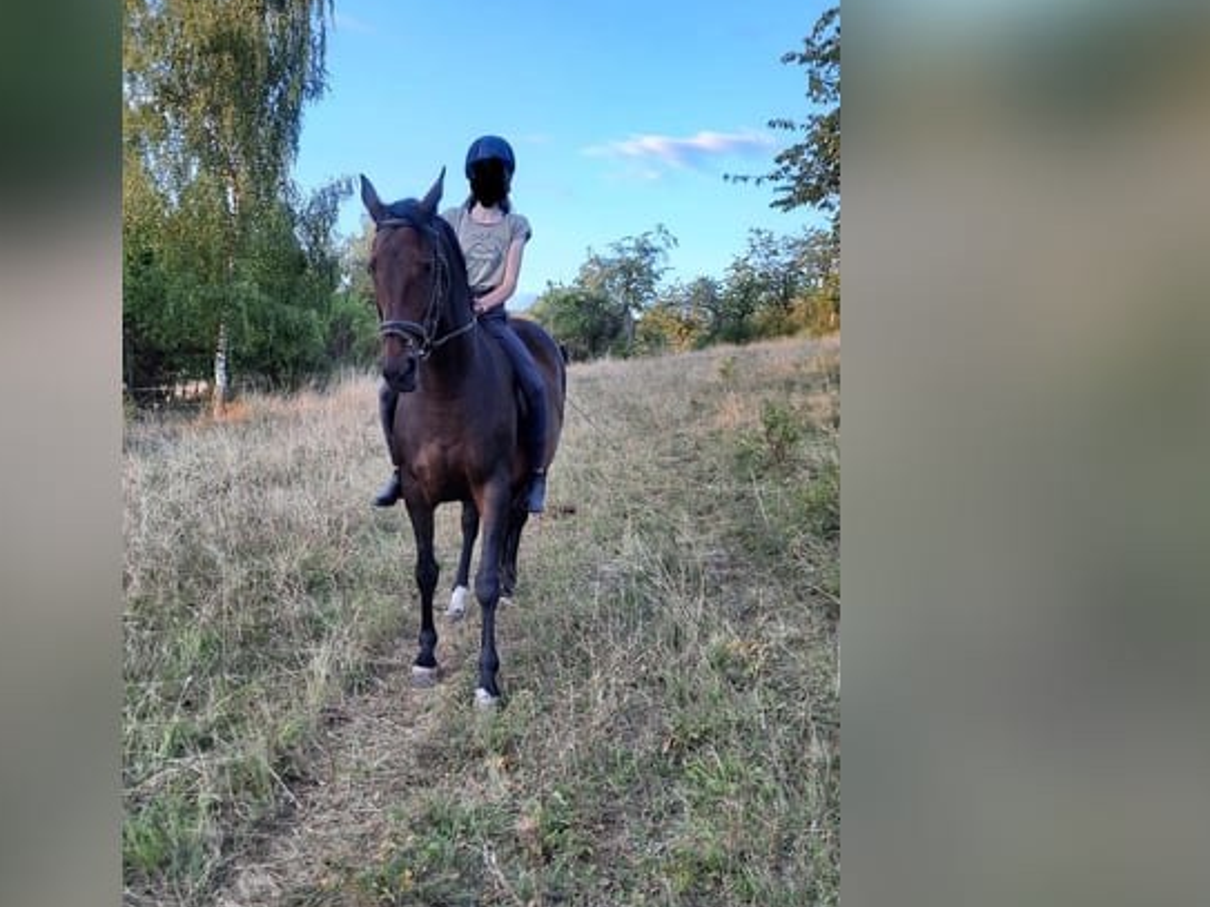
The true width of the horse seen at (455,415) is 0.65 meters.
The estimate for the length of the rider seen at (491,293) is 1.62 meters.
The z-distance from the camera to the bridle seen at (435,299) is 2.94 meters.
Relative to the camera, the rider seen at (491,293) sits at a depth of 3.66 meters.
